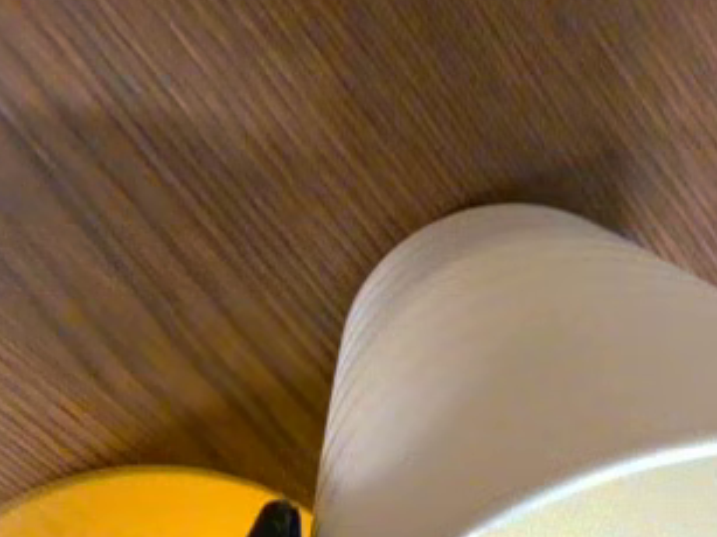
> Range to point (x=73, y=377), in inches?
5.6 inches
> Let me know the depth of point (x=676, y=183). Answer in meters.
0.145 meters
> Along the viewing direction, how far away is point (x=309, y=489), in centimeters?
15.8 centimeters
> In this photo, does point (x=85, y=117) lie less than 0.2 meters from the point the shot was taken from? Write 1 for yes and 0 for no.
1
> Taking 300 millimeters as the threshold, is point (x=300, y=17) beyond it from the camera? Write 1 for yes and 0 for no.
0
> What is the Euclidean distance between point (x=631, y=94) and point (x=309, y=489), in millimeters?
99 millimeters
